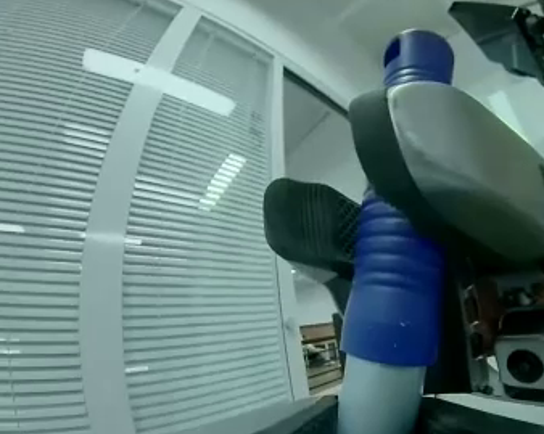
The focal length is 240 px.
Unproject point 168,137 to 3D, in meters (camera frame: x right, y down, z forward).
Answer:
(-0.307, -0.234, 0.748)

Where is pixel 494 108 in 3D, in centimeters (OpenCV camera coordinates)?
(122.2, -74.8, 103.8)

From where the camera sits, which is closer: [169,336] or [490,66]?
[169,336]

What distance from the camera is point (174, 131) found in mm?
769

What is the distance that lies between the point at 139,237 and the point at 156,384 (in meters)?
0.330

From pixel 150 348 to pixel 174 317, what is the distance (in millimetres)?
86

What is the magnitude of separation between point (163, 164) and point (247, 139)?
12.58 inches

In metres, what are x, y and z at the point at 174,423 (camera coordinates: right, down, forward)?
(-0.248, 0.418, 0.427)

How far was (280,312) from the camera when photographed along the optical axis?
68.4cm

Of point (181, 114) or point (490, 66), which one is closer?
point (181, 114)

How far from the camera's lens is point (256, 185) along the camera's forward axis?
2.783 feet

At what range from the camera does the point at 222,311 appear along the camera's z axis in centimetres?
60.9

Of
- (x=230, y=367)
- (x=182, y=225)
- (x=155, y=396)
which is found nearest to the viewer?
(x=155, y=396)

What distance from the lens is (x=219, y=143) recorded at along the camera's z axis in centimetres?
84.2

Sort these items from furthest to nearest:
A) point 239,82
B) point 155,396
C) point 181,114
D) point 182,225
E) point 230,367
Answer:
point 239,82 > point 181,114 > point 182,225 > point 230,367 > point 155,396

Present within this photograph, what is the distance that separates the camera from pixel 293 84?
1.340 m

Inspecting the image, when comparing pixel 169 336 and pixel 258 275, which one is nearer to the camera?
pixel 169 336

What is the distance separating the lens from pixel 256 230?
2.534ft

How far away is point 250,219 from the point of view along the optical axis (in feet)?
2.553

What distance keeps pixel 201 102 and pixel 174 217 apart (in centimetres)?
44.4

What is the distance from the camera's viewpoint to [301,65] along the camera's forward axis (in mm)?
1332

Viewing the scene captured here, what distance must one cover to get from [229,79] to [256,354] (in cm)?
99.7
